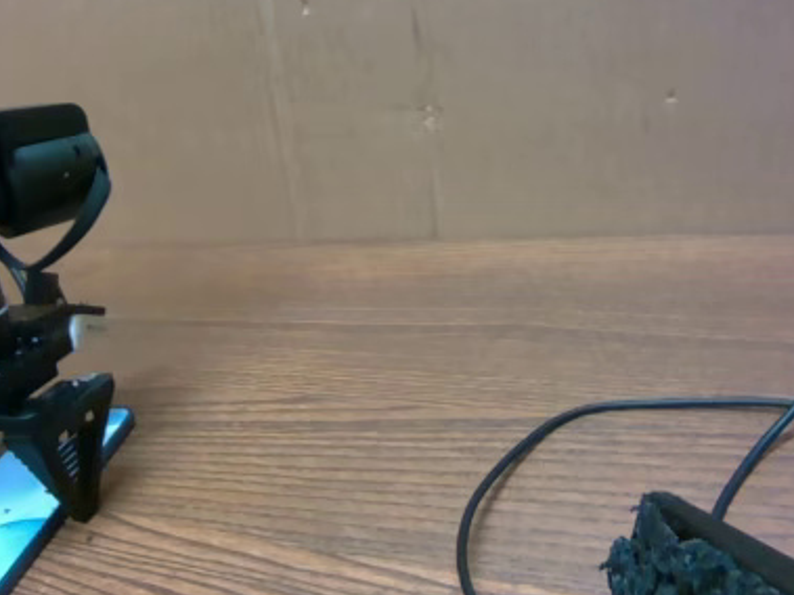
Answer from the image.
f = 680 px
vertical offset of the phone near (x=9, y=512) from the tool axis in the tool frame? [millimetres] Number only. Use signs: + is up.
-200
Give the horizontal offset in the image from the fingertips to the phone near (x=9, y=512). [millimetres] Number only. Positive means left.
163
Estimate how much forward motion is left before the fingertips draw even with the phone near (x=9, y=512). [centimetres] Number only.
21
